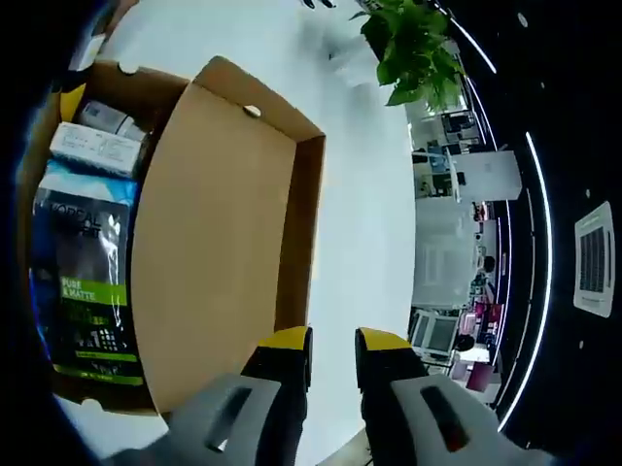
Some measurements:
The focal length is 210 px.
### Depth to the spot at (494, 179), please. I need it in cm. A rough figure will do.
368

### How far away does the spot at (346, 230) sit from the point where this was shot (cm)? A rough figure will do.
42

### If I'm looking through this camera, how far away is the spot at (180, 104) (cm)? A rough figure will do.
11

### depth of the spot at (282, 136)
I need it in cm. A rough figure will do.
22

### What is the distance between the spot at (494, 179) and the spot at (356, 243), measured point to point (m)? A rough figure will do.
5.44

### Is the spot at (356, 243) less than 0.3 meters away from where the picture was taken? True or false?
false

